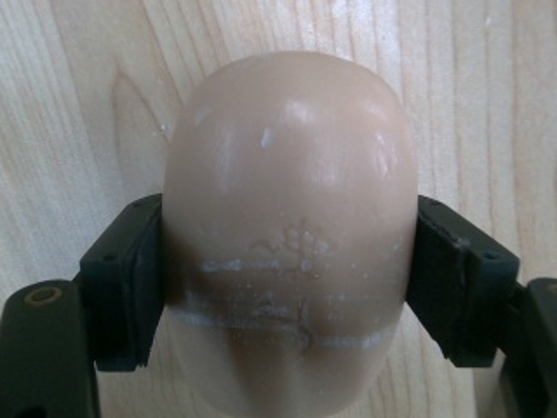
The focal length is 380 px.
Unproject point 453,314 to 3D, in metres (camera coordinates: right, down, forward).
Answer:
(0.034, 0.021, 0.076)

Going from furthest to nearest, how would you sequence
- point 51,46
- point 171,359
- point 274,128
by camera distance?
point 171,359, point 51,46, point 274,128

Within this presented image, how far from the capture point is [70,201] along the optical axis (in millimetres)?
104

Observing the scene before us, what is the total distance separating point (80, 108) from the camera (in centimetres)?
9.8

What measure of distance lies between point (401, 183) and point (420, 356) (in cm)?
7.2

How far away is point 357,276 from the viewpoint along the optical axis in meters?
0.079

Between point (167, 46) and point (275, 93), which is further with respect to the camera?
point (167, 46)

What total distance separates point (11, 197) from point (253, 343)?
8.0cm

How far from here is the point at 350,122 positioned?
0.241ft

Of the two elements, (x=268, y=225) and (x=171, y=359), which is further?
(x=171, y=359)

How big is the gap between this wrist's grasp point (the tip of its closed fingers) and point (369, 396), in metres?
0.064

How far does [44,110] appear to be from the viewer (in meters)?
0.098

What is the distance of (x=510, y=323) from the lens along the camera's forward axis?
2.78 inches

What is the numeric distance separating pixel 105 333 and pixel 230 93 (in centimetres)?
5.1

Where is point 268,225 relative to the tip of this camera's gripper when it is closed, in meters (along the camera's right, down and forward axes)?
(-0.005, -0.003, -0.039)

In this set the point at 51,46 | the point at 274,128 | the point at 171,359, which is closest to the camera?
the point at 274,128

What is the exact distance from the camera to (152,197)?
10.5cm

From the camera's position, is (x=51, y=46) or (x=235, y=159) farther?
(x=51, y=46)

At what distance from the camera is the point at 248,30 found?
0.316 feet

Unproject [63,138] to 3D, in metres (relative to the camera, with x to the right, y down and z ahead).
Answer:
(-0.058, -0.019, 0.100)

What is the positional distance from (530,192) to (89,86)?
0.126m

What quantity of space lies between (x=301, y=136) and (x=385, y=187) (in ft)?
0.067

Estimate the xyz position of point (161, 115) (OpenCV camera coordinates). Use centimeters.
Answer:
(-3.2, -2.5, 10.0)

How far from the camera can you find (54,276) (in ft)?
0.358

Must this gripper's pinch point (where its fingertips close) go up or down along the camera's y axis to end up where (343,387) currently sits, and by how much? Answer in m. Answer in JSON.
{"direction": "down", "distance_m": 0.034}

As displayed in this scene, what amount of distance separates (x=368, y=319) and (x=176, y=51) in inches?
3.16

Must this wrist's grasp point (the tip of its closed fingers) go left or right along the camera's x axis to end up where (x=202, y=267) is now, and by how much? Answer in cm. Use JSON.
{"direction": "left", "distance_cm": 1.9}
